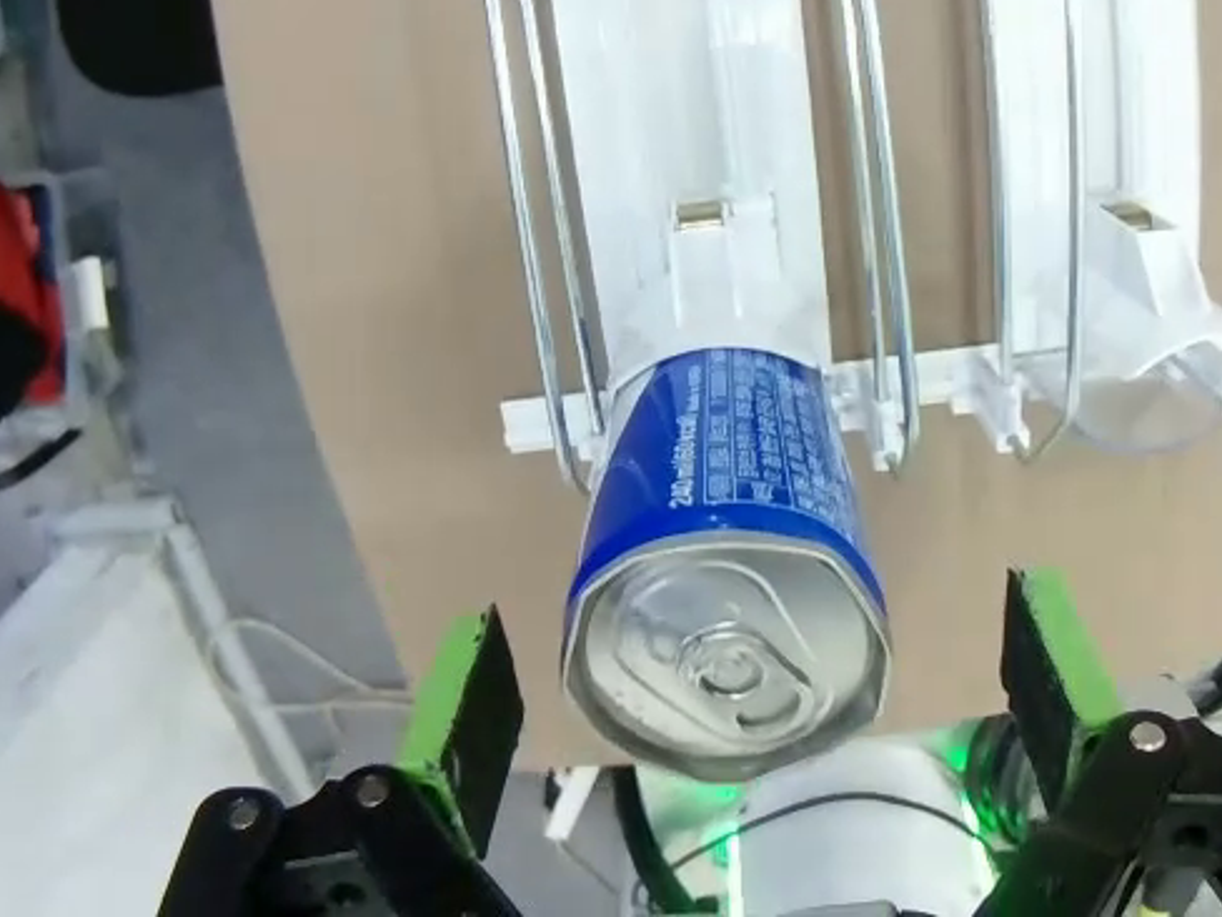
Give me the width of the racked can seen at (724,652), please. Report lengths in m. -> Approximately 0.044 m
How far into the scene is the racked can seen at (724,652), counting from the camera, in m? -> Approximately 0.133 m
